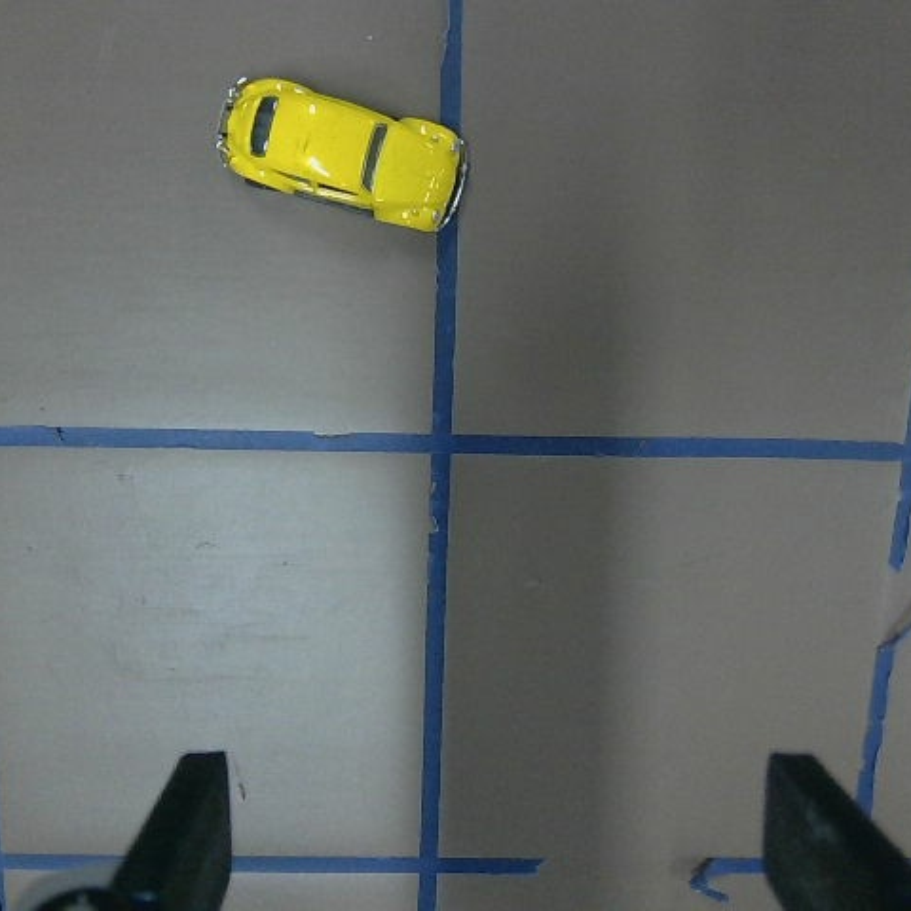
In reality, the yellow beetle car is 44 millimetres wide.
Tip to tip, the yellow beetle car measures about 115 millimetres.
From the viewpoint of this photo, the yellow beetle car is 394 millimetres away.
